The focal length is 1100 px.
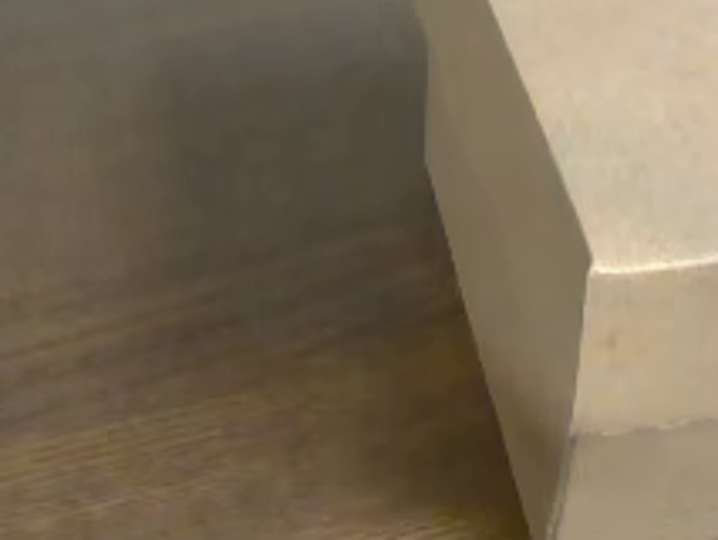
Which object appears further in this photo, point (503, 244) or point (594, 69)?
point (503, 244)

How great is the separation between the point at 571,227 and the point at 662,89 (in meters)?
0.034

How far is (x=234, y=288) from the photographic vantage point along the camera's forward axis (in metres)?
0.296

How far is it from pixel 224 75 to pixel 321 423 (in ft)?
0.457

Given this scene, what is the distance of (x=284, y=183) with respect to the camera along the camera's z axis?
1.057ft

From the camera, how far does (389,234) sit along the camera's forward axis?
307 millimetres

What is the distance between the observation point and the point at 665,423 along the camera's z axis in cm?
19.4

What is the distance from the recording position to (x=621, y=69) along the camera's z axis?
19.1 cm

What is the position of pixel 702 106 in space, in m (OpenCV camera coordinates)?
(0.057, -0.027, 0.184)

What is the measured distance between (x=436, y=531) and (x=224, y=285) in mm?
91

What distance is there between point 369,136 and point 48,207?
98 millimetres

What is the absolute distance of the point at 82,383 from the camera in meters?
0.277

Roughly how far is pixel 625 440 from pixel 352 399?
86 millimetres

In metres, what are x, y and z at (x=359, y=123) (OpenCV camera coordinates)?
(0.000, -0.045, 0.338)

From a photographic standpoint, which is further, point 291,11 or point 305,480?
point 291,11

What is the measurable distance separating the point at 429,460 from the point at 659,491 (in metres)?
0.058

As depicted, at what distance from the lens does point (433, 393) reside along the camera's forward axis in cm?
27.2

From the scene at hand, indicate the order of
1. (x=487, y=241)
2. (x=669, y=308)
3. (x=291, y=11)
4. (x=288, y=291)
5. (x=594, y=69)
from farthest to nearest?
(x=291, y=11) > (x=288, y=291) > (x=487, y=241) > (x=594, y=69) > (x=669, y=308)

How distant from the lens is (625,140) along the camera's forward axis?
0.179 metres

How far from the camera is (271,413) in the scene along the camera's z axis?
0.269 m

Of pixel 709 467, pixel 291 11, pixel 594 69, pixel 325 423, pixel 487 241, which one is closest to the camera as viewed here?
pixel 594 69

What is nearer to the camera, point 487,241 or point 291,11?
point 487,241

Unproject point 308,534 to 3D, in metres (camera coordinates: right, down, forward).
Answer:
(-0.011, 0.059, 0.247)
